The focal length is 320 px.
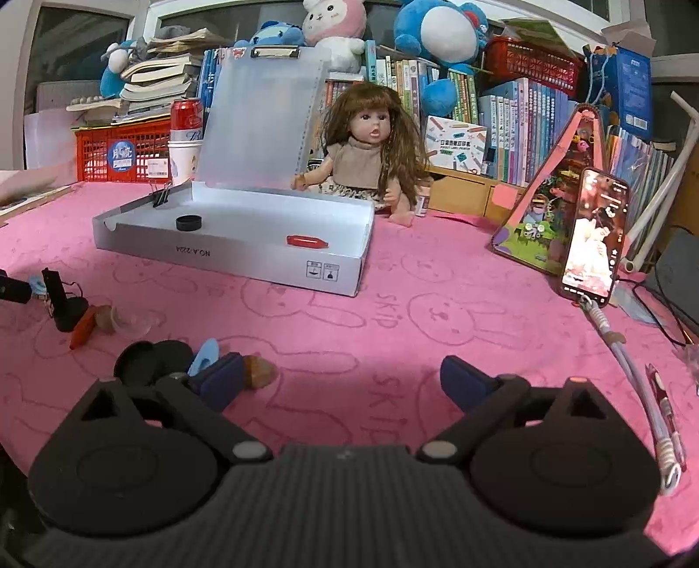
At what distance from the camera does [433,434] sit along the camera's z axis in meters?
0.155

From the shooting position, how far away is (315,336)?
22.3 cm

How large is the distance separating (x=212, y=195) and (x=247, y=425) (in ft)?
1.394

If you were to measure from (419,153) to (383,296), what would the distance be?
33.1cm

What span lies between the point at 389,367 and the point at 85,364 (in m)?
0.199

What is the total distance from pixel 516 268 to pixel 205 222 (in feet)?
1.376

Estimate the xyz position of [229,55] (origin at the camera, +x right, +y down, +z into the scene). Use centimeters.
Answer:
(-23.6, -45.2, 51.8)

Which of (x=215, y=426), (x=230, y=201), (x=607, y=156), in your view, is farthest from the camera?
(x=230, y=201)

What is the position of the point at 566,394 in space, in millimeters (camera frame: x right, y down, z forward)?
(60, 32, 69)

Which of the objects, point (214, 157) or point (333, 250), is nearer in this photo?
point (333, 250)

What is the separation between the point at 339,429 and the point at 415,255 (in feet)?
0.890

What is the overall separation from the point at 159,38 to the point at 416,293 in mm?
867

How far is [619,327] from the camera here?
278 mm

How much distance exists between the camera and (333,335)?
22.7 cm

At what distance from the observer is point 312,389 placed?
177 millimetres

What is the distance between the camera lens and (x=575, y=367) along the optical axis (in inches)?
8.36

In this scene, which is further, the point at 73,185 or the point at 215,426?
the point at 73,185

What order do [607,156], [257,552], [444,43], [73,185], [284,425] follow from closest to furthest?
[257,552] < [284,425] < [607,156] < [444,43] < [73,185]

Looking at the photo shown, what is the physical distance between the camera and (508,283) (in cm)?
34.9

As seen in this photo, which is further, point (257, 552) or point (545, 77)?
point (545, 77)

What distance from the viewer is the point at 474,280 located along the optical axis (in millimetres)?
346

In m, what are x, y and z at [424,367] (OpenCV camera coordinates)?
(0.052, 0.059, 0.205)

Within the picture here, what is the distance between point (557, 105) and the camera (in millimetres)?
505
